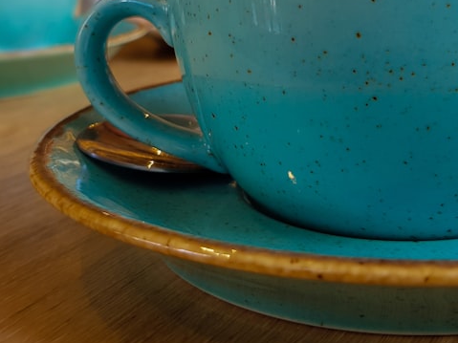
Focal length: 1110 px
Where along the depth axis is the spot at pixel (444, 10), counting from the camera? 9.7 inches.
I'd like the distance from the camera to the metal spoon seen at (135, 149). 12.3 inches.
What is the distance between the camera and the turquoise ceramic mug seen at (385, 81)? 9.8 inches.
